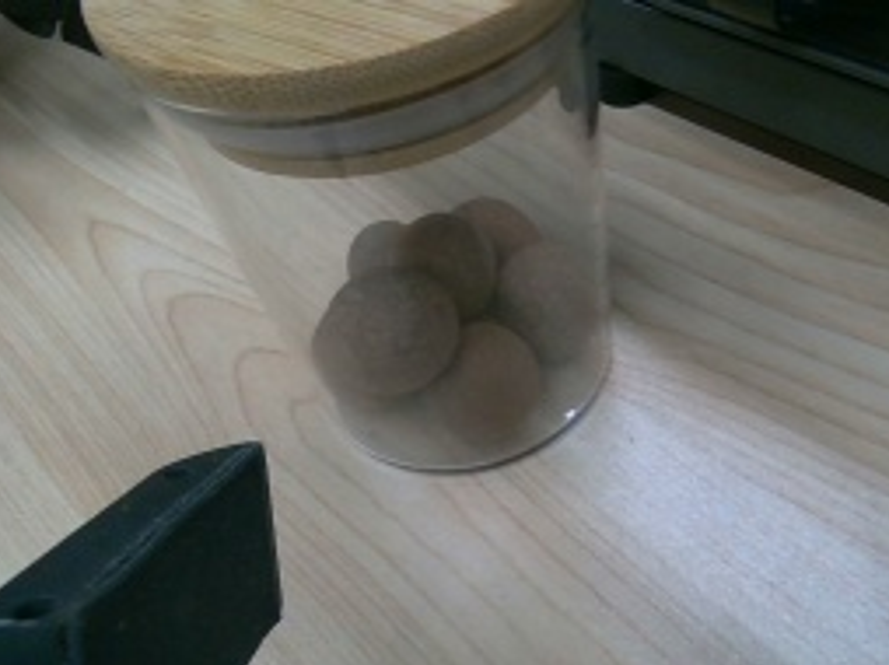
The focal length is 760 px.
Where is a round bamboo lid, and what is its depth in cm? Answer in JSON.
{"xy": [299, 61], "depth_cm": 7.9}
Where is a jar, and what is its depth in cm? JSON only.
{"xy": [379, 127], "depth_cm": 8.6}
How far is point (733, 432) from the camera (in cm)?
14.9
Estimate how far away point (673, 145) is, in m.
0.201
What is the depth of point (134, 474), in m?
0.159
